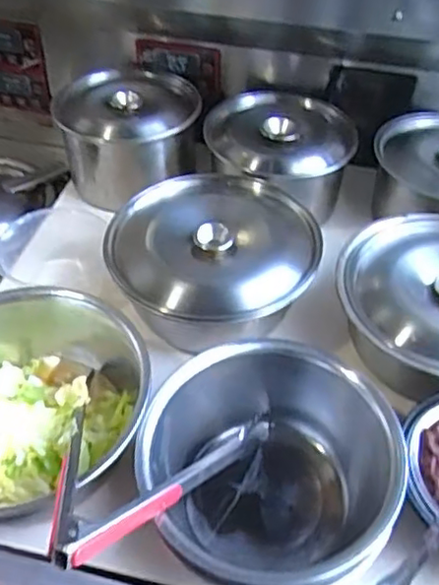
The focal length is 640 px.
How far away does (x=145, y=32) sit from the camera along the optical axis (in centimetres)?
100.5

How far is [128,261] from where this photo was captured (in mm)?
758

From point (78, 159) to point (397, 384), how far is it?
55.6 centimetres

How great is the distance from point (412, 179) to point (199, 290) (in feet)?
1.579

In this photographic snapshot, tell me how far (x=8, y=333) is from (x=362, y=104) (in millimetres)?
595

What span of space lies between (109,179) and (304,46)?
34.6cm

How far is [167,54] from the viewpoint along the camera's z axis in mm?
1033

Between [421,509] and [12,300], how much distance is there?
465mm

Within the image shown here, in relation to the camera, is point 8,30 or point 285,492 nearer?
point 285,492

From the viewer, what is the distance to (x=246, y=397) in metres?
0.690

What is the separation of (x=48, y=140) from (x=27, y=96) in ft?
0.298

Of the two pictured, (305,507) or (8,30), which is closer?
(305,507)

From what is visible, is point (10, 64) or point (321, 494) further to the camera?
point (10, 64)

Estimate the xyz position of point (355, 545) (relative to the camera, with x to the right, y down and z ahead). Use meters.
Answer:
(0.108, 0.199, 0.516)

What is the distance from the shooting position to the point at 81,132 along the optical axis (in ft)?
2.931

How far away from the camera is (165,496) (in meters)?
0.534

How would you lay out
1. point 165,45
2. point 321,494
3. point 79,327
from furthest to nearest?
point 165,45 > point 79,327 > point 321,494

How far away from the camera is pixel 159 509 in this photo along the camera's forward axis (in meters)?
0.532

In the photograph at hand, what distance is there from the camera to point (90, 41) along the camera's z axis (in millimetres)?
1121

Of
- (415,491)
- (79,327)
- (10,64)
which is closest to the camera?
(415,491)

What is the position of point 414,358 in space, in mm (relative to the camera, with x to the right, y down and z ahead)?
(203, 69, 663)

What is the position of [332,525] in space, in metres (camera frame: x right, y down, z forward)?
(0.108, 0.222, 0.622)

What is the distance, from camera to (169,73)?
102.1 centimetres
